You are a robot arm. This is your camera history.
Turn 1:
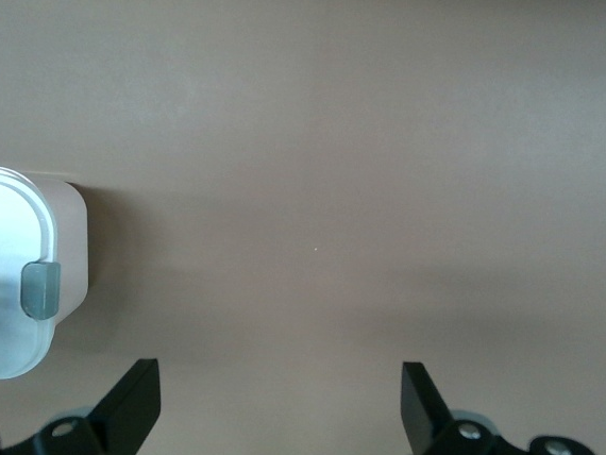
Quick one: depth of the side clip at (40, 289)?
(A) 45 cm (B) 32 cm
(A) 45 cm
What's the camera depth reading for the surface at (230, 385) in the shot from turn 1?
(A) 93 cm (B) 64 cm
(B) 64 cm
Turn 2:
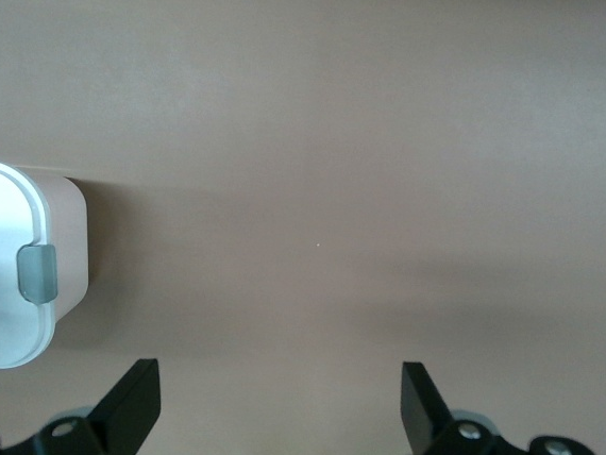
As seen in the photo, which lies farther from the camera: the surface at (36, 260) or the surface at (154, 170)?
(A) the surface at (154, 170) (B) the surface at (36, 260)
(A) the surface at (154, 170)
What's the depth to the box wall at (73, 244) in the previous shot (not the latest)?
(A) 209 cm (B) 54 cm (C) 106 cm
(B) 54 cm
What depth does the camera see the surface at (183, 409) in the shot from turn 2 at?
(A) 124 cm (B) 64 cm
(B) 64 cm
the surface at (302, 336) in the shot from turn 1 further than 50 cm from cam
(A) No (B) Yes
(B) Yes
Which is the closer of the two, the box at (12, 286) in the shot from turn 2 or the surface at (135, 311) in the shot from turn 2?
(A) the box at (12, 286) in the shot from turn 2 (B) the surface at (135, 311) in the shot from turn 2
(A) the box at (12, 286) in the shot from turn 2
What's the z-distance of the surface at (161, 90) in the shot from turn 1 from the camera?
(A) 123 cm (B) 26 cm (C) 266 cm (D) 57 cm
(D) 57 cm
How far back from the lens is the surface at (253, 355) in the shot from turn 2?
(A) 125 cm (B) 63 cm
(B) 63 cm
